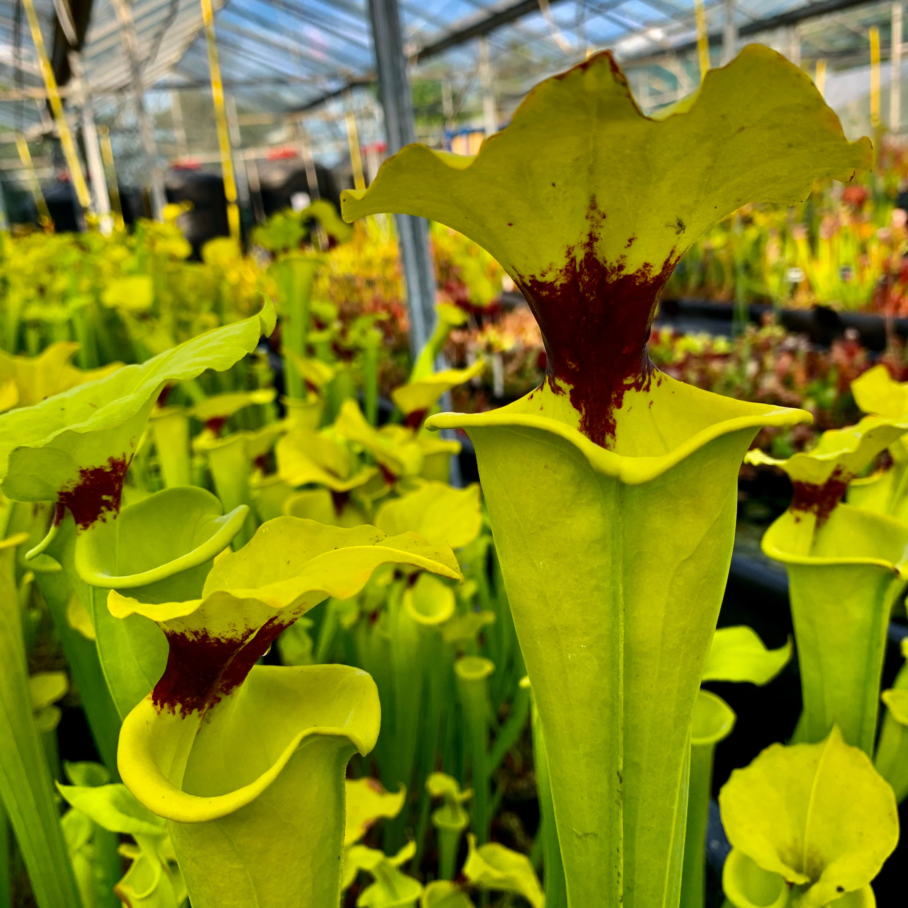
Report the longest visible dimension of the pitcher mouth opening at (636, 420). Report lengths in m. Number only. 0.080
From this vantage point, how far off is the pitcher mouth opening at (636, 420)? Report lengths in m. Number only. 0.229
